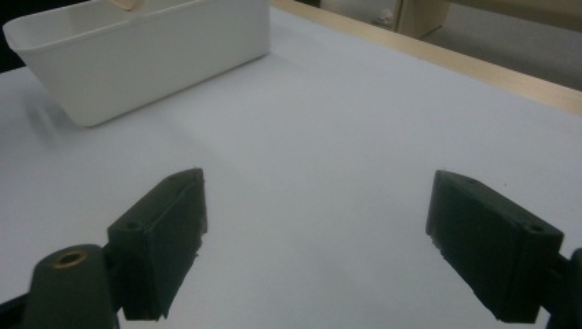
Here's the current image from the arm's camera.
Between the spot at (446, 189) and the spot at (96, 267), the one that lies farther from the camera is the spot at (446, 189).
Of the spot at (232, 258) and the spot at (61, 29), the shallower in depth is the spot at (232, 258).
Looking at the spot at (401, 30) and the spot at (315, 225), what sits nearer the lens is the spot at (315, 225).
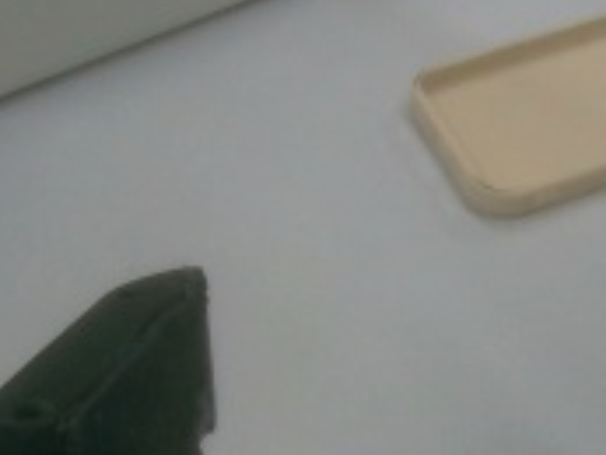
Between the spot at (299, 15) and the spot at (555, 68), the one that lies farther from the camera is the spot at (299, 15).
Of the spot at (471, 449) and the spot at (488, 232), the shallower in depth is the spot at (471, 449).
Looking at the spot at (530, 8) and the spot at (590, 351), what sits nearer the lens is the spot at (590, 351).
